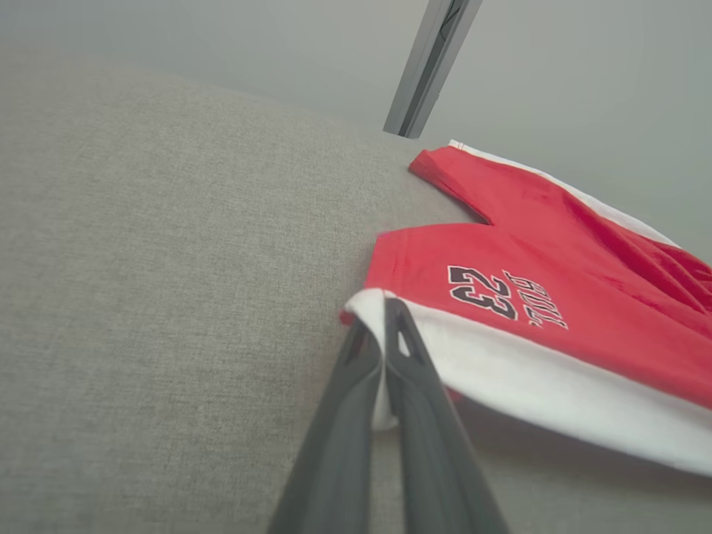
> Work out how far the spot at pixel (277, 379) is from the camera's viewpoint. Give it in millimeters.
156
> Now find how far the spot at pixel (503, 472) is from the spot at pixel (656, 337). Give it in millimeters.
125
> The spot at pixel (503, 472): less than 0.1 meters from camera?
No
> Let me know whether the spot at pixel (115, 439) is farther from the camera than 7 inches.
No
